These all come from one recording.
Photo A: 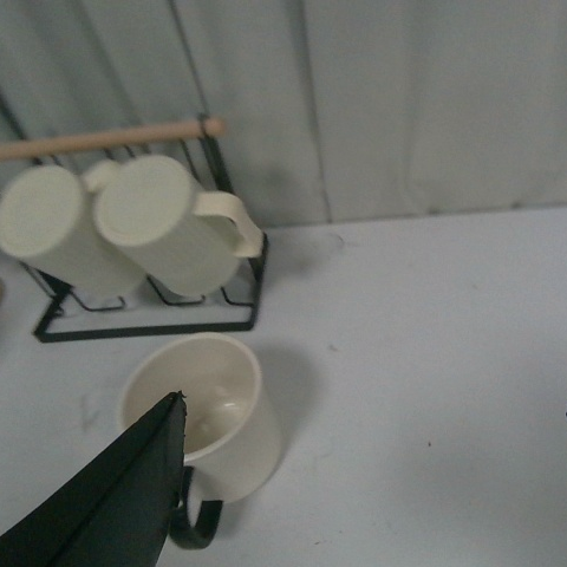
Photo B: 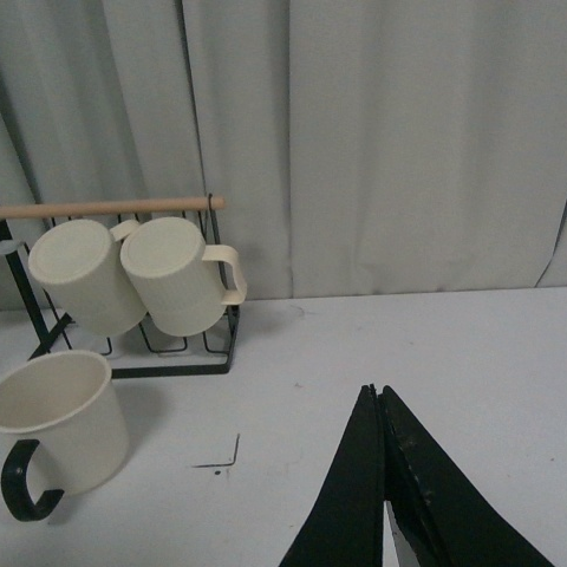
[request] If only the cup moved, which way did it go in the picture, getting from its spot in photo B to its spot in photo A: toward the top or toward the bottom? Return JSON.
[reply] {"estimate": "toward the top"}
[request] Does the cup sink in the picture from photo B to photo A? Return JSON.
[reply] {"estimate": "no"}
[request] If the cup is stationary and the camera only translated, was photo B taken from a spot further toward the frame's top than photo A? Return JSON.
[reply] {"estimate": "yes"}
